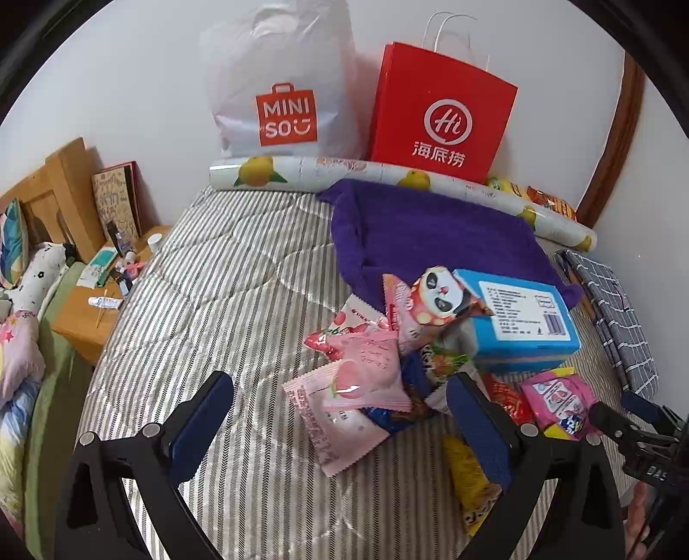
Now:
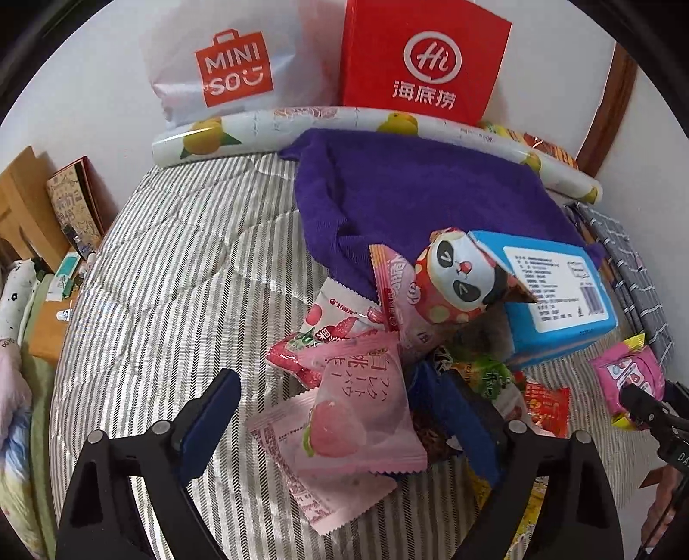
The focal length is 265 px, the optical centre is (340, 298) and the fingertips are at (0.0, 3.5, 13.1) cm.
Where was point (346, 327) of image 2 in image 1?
[361, 329]
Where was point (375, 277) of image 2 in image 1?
[385, 296]
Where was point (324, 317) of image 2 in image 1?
[347, 320]
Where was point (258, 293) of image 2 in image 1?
[298, 300]
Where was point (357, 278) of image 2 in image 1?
[372, 296]
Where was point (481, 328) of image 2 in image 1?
[457, 336]
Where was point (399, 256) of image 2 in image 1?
[402, 282]
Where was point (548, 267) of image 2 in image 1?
[515, 297]
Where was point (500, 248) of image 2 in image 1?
[476, 281]
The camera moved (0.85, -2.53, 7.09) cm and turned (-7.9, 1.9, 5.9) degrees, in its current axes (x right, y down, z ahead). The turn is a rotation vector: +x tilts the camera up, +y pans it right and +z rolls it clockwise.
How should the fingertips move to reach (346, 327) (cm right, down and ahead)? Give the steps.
Same point in image 1: (361, 329)
Lens distortion: small
With the camera's turn undone = (361, 329) rotated by (7.9, -1.9, -5.9) degrees = (353, 291)
Parallax in y = 291 - 327 = -36 px
Pixels from centre = 291 - 298 = -7 px
Depth = (focal length · move down - pixels from centre · move ahead) / parallax = (265 · (-2.53) - (-7) · 7.09) / (-36) = (-670.45 - (-49.63)) / (-36) = -620.82 / (-36) = 17.2 cm
Right of the camera = (x - centre x) · depth / focal length = (346 - 340) · 17.2 / 265 = 0.4 cm
Down from the camera = (y - centre y) · depth / focal length = (327 - 298) · 17.2 / 265 = 1.9 cm
Offset = (right, down, depth) - fingertips = (0.4, 1.9, 17.2) - (0.0, 3.5, 13.1) = (0.4, -1.6, 4.1) cm
Is that point where the fingertips would close? no
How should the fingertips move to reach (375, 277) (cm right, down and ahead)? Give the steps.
Same point in image 1: (385, 296)
Lens distortion: small
With the camera's turn undone = (385, 296) rotated by (7.9, -1.9, -5.9) degrees = (374, 255)
Parallax in y = 255 - 277 = -22 px
Pixels from centre = 255 - 298 = -43 px
Depth = (focal length · move down - pixels from centre · move ahead) / parallax = (265 · (-2.53) - (-43) · 7.09) / (-22) = (-670.45 - (-304.87)) / (-22) = -365.58 / (-22) = 16.6 cm
Right of the camera = (x - centre x) · depth / focal length = (375 - 340) · 16.6 / 265 = 2.2 cm
Down from the camera = (y - centre y) · depth / focal length = (277 - 298) · 16.6 / 265 = -1.3 cm
Offset = (right, down, depth) - fingertips = (2.2, -1.3, 16.6) - (0.0, 3.5, 13.1) = (2.2, -4.8, 3.5) cm
Is that point where the fingertips would close? no
